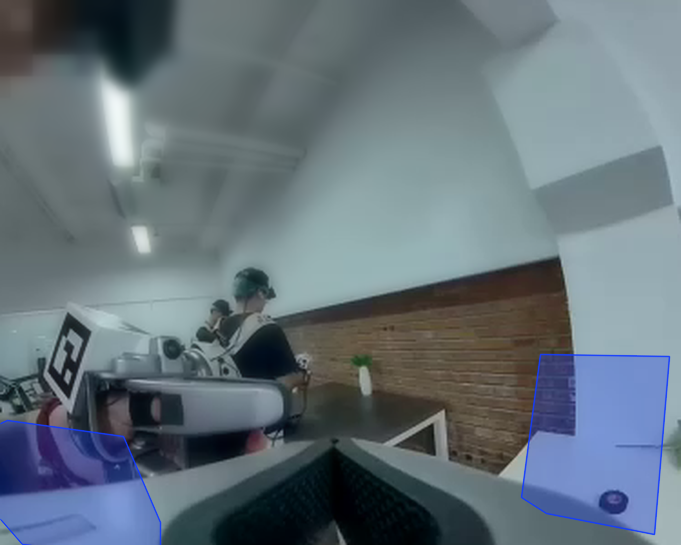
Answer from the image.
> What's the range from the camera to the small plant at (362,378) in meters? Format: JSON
{"answer_m": 1.7}
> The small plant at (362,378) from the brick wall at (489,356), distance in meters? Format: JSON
{"answer_m": 0.9}
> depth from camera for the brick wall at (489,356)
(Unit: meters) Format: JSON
{"answer_m": 1.2}
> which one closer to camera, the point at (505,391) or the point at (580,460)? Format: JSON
{"answer": "point at (580,460)"}
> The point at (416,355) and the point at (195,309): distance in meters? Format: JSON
{"answer_m": 4.2}
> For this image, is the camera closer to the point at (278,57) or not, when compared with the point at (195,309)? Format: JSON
{"answer": true}
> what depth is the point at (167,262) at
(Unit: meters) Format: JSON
{"answer_m": 4.3}
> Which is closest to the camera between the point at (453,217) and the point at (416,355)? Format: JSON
{"answer": "point at (453,217)"}
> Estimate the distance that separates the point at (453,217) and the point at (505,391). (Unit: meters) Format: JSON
{"answer_m": 0.8}
